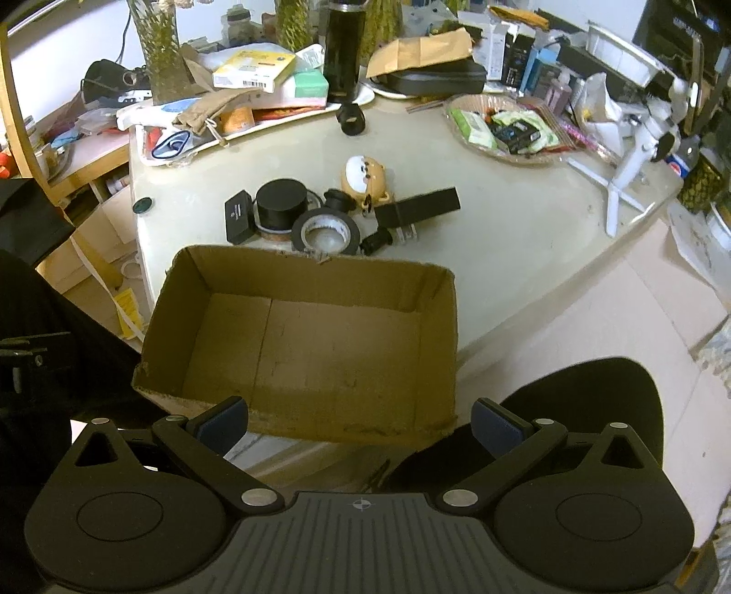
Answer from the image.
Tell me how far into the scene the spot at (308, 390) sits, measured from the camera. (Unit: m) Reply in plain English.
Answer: The spot at (308, 390) sits 0.288 m from the camera.
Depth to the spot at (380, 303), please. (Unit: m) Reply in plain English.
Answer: The estimated depth of the spot at (380, 303) from the camera is 0.323 m.
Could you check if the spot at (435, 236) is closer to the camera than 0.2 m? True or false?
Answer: false
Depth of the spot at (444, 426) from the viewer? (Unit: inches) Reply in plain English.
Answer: In this image, the depth of the spot at (444, 426) is roughly 8.3 in.
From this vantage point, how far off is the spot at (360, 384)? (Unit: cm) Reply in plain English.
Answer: In this image, the depth of the spot at (360, 384) is roughly 29.4 cm.
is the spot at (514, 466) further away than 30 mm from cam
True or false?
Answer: true
